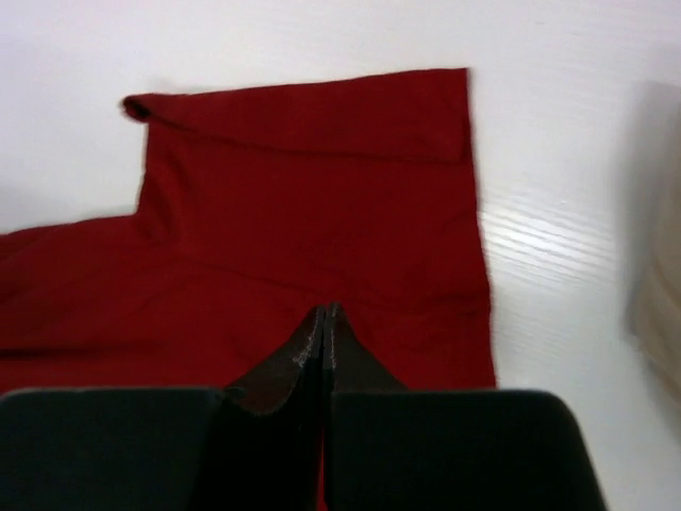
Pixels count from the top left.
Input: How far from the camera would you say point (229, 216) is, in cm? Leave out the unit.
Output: 24.8
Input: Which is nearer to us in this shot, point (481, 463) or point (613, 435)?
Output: point (481, 463)
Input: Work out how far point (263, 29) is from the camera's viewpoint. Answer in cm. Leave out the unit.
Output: 23.2
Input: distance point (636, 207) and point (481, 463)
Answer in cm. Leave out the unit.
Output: 22.1
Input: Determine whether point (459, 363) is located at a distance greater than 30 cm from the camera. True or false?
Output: False
